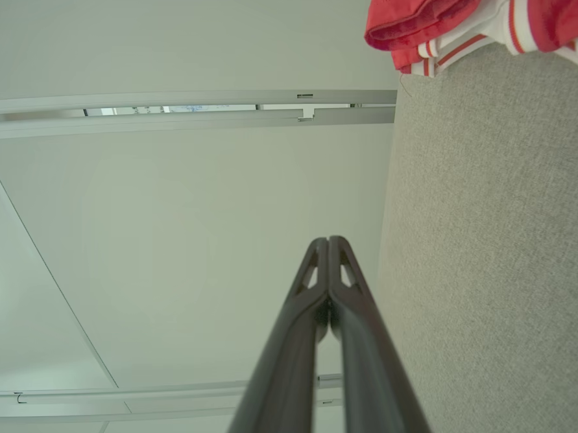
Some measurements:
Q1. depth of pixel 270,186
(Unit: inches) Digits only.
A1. 33.1

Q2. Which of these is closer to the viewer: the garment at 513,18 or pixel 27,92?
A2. garment at 513,18

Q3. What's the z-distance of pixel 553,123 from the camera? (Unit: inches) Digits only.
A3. 5.9

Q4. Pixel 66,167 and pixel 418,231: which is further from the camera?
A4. pixel 66,167

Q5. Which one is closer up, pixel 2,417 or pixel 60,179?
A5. pixel 60,179

